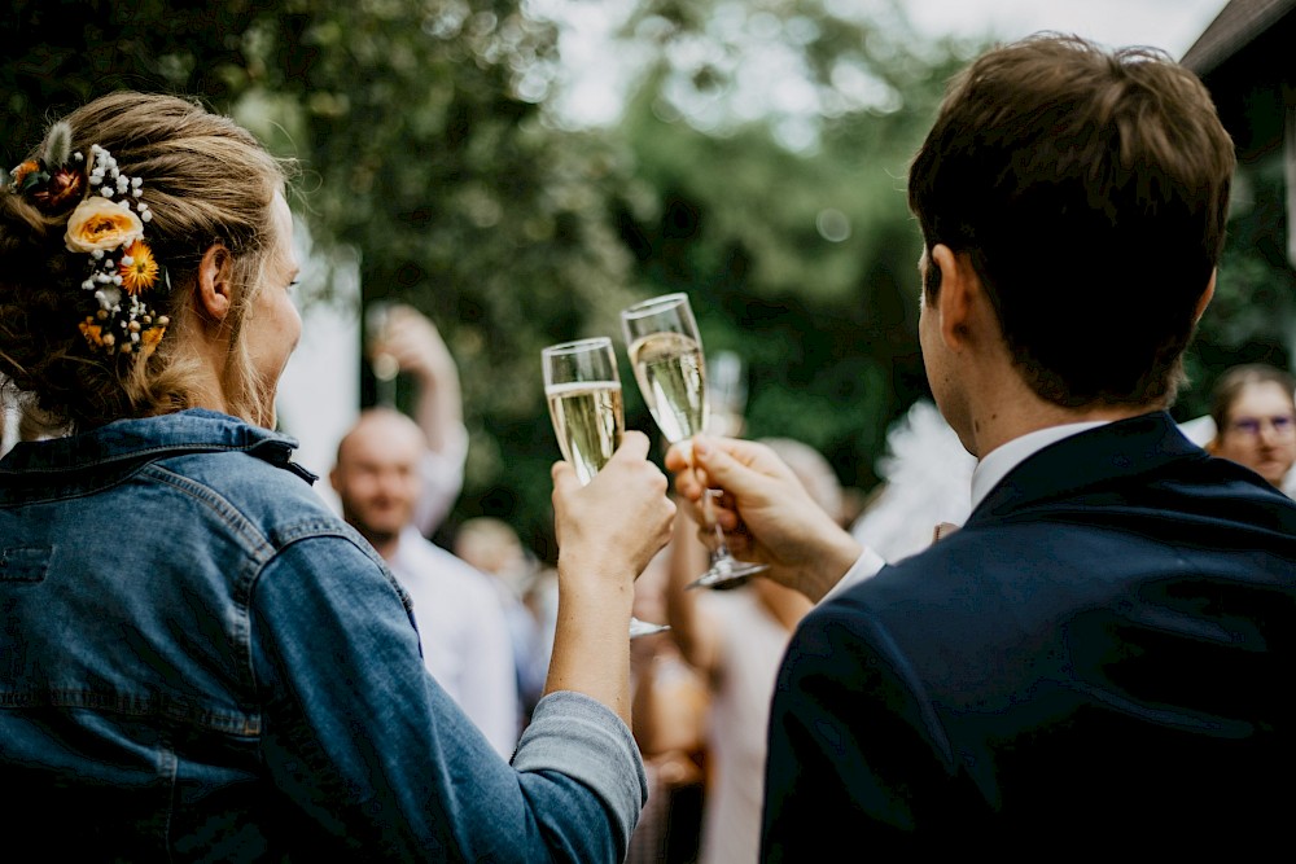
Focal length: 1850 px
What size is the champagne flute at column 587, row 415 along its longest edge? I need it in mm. ~247 millimetres
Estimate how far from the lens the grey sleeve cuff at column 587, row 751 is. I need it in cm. ~120.6 centimetres
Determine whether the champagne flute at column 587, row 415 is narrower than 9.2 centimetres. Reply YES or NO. YES
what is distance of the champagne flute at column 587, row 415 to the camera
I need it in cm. ~152.1 centimetres
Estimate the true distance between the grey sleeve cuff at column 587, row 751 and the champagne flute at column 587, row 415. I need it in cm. ~38.5 centimetres
